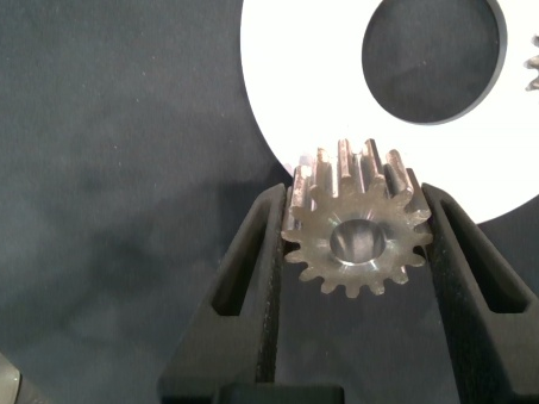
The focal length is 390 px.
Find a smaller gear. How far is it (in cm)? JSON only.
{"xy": [355, 234], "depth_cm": 10.5}
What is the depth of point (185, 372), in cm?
6.5
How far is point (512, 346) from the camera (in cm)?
6.8
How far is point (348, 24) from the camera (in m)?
0.136
